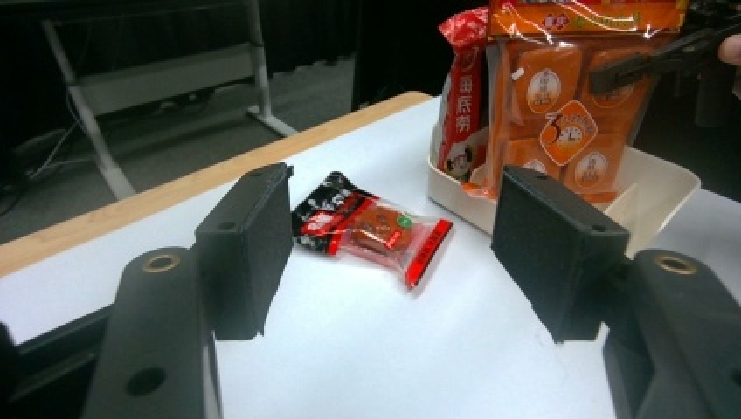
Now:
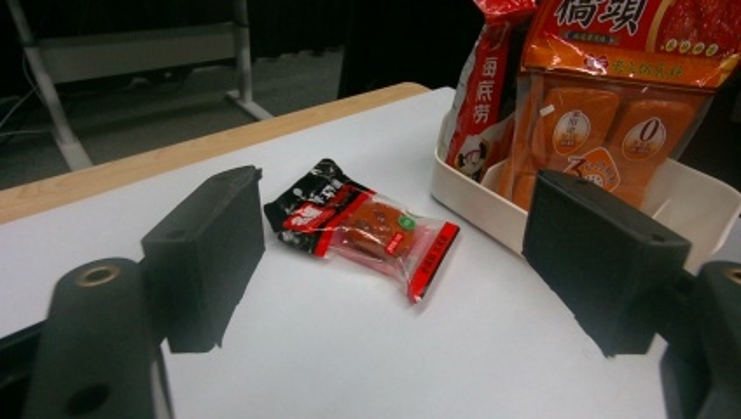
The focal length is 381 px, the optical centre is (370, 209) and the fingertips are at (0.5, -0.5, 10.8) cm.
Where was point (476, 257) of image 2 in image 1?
[467, 247]
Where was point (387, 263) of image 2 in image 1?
[388, 257]
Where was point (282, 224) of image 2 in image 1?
[299, 230]
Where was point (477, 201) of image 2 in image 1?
[466, 200]
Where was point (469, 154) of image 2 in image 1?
[456, 159]
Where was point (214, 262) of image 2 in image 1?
[258, 254]
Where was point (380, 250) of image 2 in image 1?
[381, 247]
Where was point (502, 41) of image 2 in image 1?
[474, 61]
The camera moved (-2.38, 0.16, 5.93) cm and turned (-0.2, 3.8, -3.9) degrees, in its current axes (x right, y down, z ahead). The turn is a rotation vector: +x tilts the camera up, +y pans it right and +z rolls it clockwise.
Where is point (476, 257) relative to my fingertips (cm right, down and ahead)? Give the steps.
Match in image 1: (467, 247)
Lens distortion: small
With the camera's turn undone = (467, 247) rotated by (0.2, -3.8, 3.9) degrees = (438, 251)
Shift in x = 438 − 476 = -38 px
Pixels from centre = 438 − 370 = 68 px
Depth = (focal length × move right − pixels from centre × move ahead) ÷ shift = (381 × (-2.38) − 68 × 5.93) ÷ (-38) = (-906.78 − 403.24) ÷ (-38) = -1310.02 ÷ (-38) = 34.5 cm
Right of the camera = (x − centre x) × depth ÷ focal length = (476 − 370) × 34.5 ÷ 381 = 9.6 cm
Down from the camera = (y − centre y) × depth ÷ focal length = (257 − 209) × 34.5 ÷ 381 = 4.3 cm
From the fingertips = (right, down, depth) − fingertips = (9.6, 4.3, 34.5) − (0.5, -0.5, 10.8) = (9.1, 4.8, 23.7) cm
Between the fingers? no
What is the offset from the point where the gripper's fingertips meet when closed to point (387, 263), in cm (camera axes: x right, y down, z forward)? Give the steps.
Match in image 1: (388, 257)
Lens distortion: small
With the camera's turn undone = (388, 257) rotated by (0.2, -3.8, 3.9) degrees = (359, 256)
Shift in x = 359 − 387 = -28 px
Pixels from centre = 359 − 370 = -11 px
Depth = (focal length × move right − pixels from centre × move ahead) ÷ shift = (381 × (-2.38) − (-11) × 5.93) ÷ (-28) = (-906.78 − (-65.23)) ÷ (-28) = -841.55 ÷ (-28) = 30.1 cm
Right of the camera = (x − centre x) × depth ÷ focal length = (387 − 370) × 30.1 ÷ 381 = 1.3 cm
Down from the camera = (y − centre y) × depth ÷ focal length = (263 − 209) × 30.1 ÷ 381 = 4.3 cm
From the fingertips = (right, down, depth) − fingertips = (1.3, 4.3, 30.1) − (0.5, -0.5, 10.8) = (0.8, 4.8, 19.3) cm
Between the fingers? no
